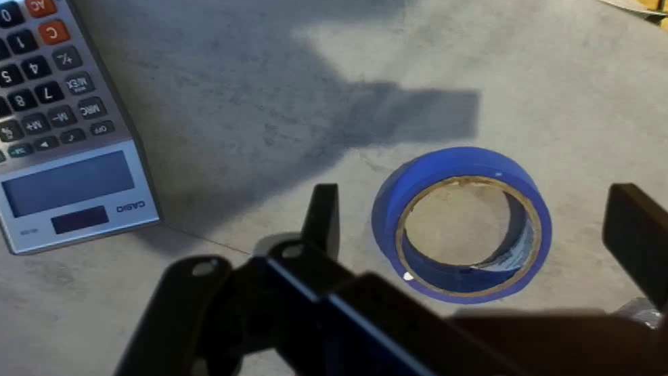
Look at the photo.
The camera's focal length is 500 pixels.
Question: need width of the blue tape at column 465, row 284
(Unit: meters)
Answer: 0.090 m

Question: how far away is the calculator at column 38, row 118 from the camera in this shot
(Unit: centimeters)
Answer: 27.0 cm

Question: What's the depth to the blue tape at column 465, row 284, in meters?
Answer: 0.296 m

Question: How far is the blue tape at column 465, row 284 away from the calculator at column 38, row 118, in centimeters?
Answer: 25.7 cm

